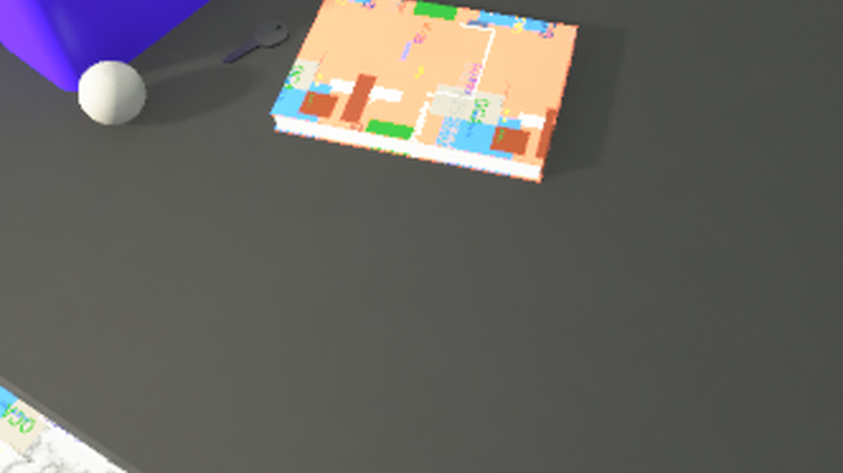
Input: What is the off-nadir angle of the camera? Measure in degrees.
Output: 32 deg
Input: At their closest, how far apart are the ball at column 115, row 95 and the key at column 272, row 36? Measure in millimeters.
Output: 59 mm
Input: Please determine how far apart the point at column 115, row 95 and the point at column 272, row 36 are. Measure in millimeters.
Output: 124 mm
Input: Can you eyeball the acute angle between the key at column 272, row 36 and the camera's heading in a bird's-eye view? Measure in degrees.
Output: 56 deg
